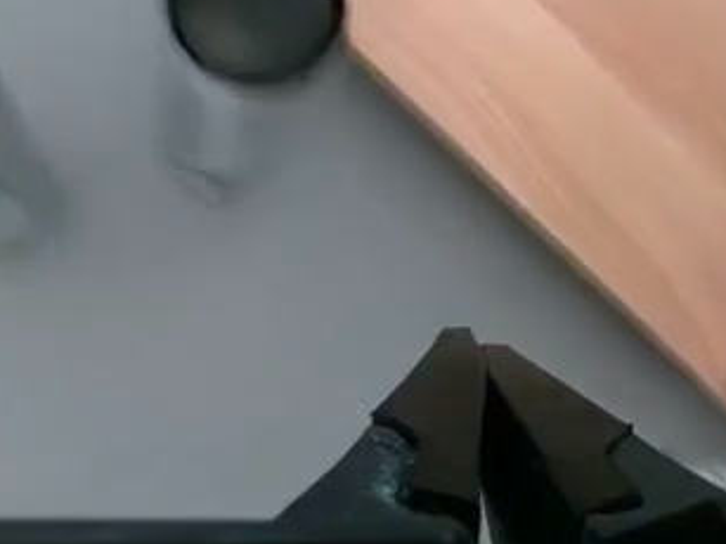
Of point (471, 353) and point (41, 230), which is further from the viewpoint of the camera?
point (41, 230)

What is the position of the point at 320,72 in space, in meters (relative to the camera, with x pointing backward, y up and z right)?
(-0.228, 0.060, -0.012)

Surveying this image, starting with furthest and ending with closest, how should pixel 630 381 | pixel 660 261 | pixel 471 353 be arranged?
pixel 630 381
pixel 660 261
pixel 471 353

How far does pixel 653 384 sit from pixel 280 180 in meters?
0.231

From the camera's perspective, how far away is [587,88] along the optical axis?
0.373m

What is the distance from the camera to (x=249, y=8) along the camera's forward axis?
0.221 metres

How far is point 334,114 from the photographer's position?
385mm

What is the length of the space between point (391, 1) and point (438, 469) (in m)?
0.318

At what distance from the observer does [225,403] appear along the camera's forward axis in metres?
0.357

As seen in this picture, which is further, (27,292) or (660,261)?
(660,261)

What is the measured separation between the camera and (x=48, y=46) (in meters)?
0.352

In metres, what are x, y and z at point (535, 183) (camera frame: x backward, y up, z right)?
(-0.361, 0.042, 0.083)

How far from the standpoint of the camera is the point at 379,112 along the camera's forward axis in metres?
0.391

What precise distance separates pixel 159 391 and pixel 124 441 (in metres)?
0.025

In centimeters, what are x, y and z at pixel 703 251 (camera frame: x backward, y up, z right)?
(-38.1, 1.0, 17.4)

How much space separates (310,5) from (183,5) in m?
0.037

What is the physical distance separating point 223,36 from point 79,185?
16.0 centimetres

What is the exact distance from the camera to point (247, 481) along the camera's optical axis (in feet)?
1.166

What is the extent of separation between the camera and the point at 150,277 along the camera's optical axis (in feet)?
1.158

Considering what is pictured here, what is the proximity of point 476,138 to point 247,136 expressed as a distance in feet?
0.436

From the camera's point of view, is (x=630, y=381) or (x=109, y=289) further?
(x=630, y=381)

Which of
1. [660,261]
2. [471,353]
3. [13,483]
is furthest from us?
[660,261]

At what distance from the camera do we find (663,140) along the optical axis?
381 millimetres
